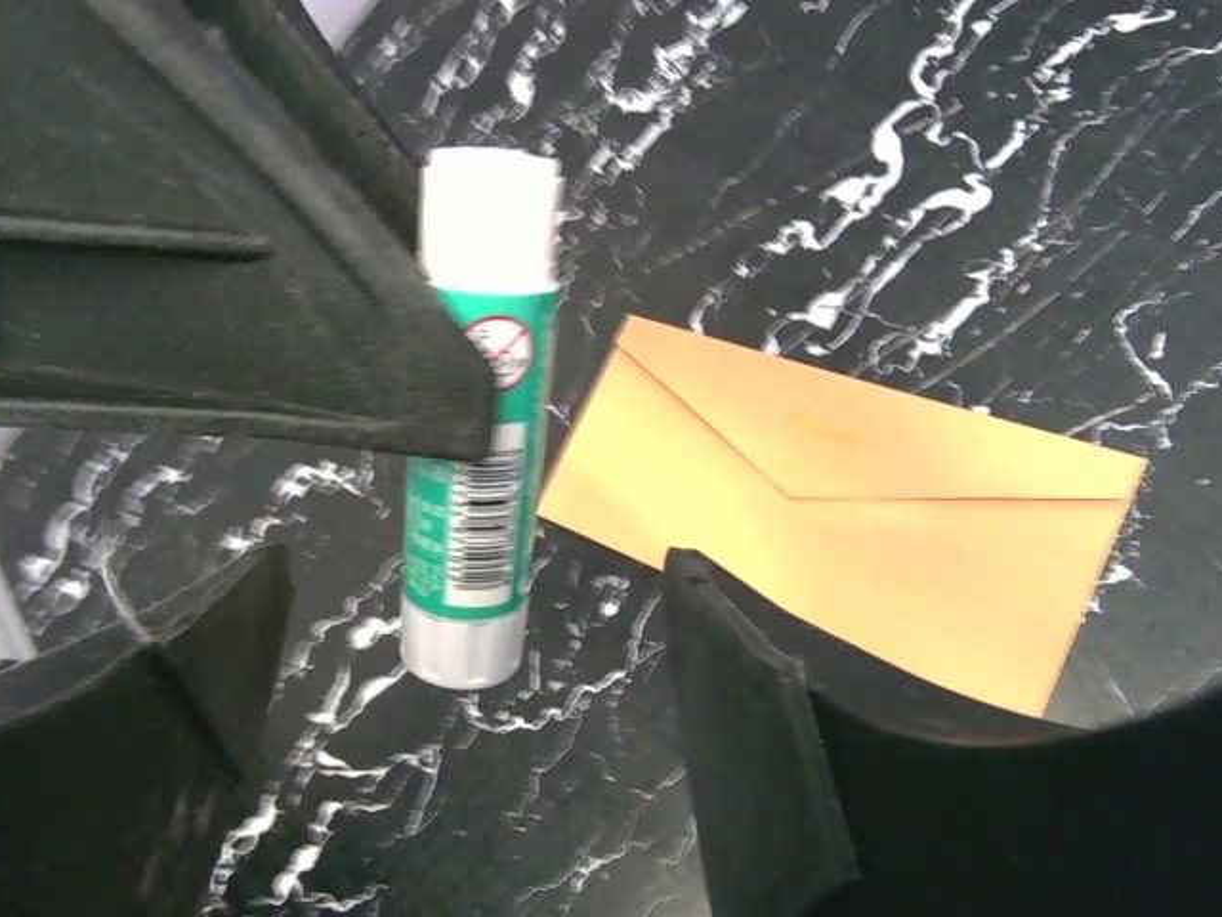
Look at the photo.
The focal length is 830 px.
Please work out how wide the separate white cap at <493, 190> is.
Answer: My estimate is 1.7 centimetres.
